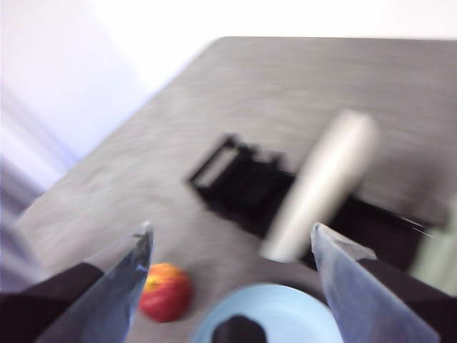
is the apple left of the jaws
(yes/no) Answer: Yes.
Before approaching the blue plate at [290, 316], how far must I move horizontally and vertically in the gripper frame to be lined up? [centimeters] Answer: Move the gripper 6.8 cm right and 23.0 cm down.
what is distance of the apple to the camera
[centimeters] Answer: Its depth is about 41.4 cm.
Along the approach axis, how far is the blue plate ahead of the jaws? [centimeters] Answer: 18.2 cm along the approach axis.
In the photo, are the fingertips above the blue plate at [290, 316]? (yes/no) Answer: Yes.
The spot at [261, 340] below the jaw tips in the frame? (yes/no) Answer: Yes.
